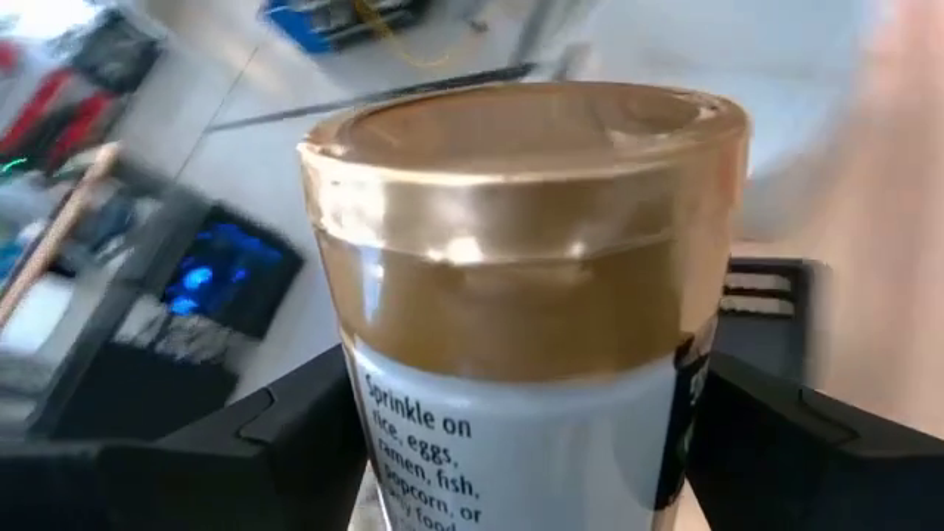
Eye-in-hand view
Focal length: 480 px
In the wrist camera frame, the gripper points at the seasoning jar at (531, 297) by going up.
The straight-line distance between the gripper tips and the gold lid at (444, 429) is 1.8 in.
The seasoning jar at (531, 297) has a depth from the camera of 2.3 in.
